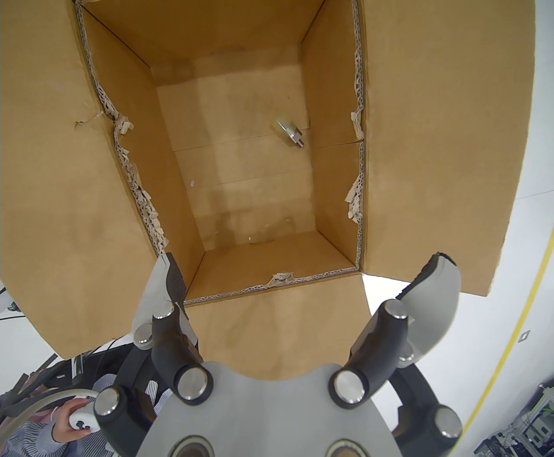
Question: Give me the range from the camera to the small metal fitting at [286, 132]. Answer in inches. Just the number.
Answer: 12.9

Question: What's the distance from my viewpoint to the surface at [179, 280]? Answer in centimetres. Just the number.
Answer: 10.5

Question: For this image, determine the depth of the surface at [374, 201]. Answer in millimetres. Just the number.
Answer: 222

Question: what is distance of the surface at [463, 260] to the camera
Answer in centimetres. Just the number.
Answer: 19.3

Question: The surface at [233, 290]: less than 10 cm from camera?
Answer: no

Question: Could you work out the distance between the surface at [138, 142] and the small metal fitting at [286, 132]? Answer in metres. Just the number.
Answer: 0.210

